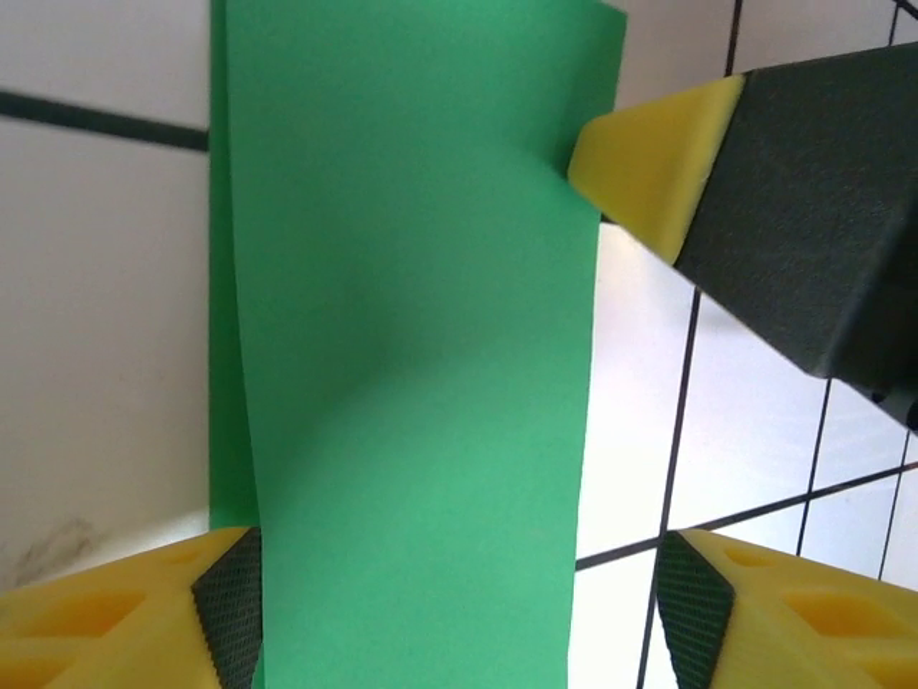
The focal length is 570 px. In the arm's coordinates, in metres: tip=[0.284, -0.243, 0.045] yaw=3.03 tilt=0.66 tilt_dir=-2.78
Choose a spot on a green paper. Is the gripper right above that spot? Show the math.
Green paper: pixel (416, 237)
Going straight down, the gripper lands at: (367, 481)
Offset right in the picture ~ 0.012 m
Offset up in the picture ~ 0.052 m
Picture right, in the arm's axes = (cos(yaw), sin(yaw)) = (cos(3.03), sin(3.03)) = (-0.994, 0.111)
Picture up, in the arm's axes = (-sin(yaw), cos(yaw)) = (-0.111, -0.994)
Move = offset right * picture right + offset up * picture up = 0.012 * (-0.994, 0.111) + 0.052 * (-0.111, -0.994) = (-0.018, -0.050) m
Target = tip + move = (0.284, -0.243) + (-0.018, -0.050) = (0.266, -0.293) m
Distance to move = sqrt((-0.018)**2 + (-0.050)**2) = 0.053 m
Lined up (within 0.02 m)? 0.053 >= 0.02, so no
